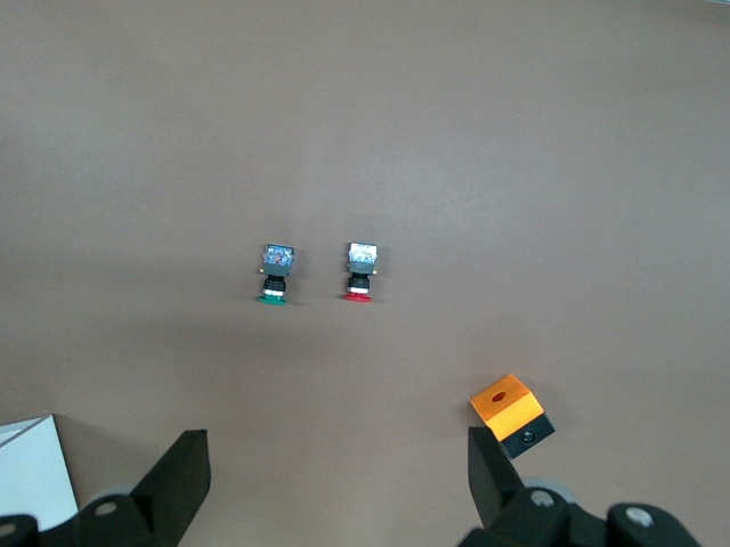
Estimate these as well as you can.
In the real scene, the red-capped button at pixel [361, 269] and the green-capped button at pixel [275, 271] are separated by 0.112 meters, point to point.
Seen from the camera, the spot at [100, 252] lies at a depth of 0.595 meters.
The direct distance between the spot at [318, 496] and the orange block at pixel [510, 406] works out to 0.311 meters.
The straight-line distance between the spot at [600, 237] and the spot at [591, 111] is 0.174 meters.
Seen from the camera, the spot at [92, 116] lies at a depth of 0.575 meters.
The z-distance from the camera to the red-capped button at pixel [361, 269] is 0.583 meters.
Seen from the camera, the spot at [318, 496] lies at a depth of 0.647 meters.
